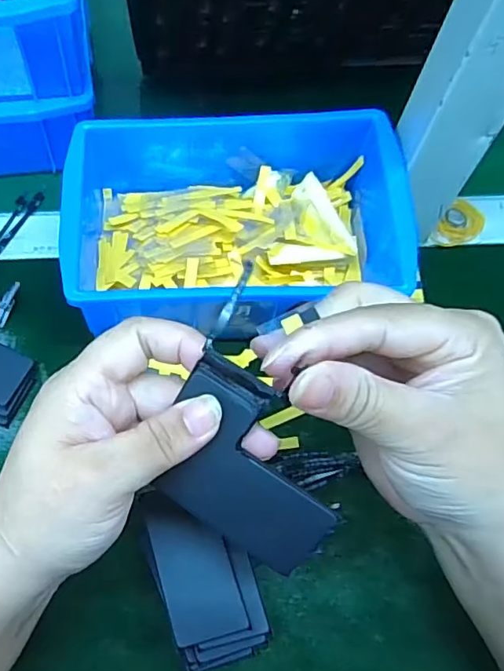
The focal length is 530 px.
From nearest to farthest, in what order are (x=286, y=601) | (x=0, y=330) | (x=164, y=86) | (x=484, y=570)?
(x=484, y=570), (x=286, y=601), (x=0, y=330), (x=164, y=86)

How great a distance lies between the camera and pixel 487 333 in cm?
20.1

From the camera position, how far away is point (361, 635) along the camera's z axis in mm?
277

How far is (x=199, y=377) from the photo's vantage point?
0.654 ft

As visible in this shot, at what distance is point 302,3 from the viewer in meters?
0.402

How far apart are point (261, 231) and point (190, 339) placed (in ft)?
0.626

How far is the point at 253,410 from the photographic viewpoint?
19.8cm

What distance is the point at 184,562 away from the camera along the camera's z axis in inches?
9.44

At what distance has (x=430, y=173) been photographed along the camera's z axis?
368 millimetres

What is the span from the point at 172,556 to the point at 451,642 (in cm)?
16.0

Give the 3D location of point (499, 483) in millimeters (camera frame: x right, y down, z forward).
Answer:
(84, 54, 194)

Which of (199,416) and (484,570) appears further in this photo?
(484,570)

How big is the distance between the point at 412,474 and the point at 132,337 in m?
0.113

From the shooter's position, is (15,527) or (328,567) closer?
(15,527)

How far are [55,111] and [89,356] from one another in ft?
0.810

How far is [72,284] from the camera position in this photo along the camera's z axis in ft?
0.968

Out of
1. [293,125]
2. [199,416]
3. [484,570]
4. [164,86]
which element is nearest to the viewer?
[199,416]

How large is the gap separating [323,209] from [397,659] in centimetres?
27.3

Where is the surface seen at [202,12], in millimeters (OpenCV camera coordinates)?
(-39, -211, 402)

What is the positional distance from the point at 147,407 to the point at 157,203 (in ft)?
0.694

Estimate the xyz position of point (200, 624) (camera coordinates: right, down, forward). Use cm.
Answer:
(-2.4, 13.7, 22.9)

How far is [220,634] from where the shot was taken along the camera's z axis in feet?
0.751

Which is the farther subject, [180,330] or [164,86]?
[164,86]
